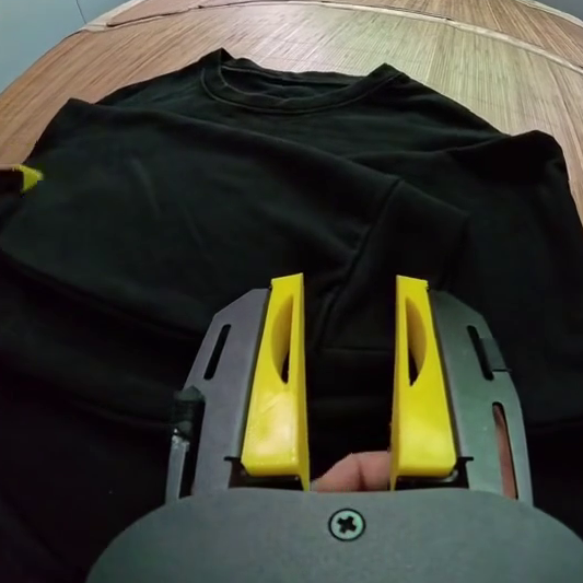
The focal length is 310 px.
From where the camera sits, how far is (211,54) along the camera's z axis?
52.2 centimetres

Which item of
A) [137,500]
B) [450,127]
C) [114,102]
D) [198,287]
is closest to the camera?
[137,500]

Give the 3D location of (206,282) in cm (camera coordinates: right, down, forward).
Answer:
(-8.8, -0.9, 31.5)

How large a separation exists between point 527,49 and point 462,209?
800mm

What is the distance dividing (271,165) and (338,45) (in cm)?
46.0

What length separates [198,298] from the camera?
0.308 m

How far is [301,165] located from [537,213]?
0.297 metres

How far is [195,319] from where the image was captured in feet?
0.969

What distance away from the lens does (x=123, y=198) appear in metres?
0.391

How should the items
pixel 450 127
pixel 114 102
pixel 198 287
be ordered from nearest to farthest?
pixel 198 287 → pixel 450 127 → pixel 114 102

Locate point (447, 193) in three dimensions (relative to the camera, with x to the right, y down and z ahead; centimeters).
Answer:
(18.8, -12.3, 33.2)

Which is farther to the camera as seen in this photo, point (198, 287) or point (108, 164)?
point (108, 164)

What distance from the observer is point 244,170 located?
378 mm

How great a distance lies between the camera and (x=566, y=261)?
0.251m

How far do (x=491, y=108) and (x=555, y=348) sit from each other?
1.509 ft

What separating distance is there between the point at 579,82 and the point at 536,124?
16.38 inches

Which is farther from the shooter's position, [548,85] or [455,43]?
[455,43]

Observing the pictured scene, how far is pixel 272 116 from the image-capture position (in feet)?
1.430

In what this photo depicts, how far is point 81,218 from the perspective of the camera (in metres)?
0.386

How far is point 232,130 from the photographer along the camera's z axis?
1.356 ft

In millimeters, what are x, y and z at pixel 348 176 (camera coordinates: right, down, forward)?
(60, -128, 324)

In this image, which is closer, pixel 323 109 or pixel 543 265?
pixel 543 265

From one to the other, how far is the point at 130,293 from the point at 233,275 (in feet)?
0.395
